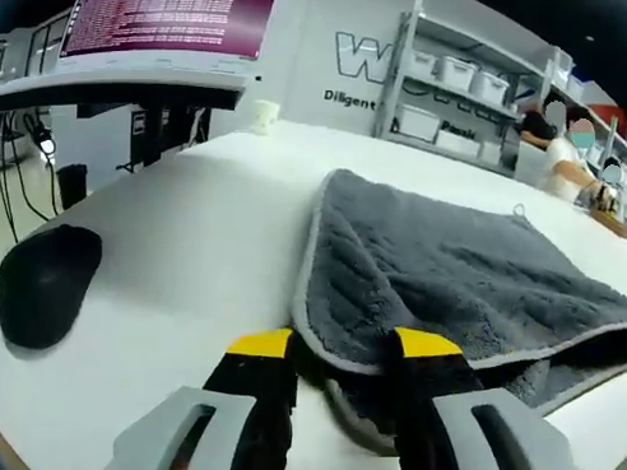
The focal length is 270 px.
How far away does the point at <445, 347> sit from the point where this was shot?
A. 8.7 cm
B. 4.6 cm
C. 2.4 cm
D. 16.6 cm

A. 8.7 cm

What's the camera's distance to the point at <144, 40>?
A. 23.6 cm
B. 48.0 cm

A. 23.6 cm

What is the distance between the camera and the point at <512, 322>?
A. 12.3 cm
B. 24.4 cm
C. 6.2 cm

A. 12.3 cm

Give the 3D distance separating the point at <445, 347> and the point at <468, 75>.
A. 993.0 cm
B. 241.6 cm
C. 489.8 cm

B. 241.6 cm

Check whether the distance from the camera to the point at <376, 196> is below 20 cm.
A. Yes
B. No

B. No

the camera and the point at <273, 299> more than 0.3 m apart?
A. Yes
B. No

B. No

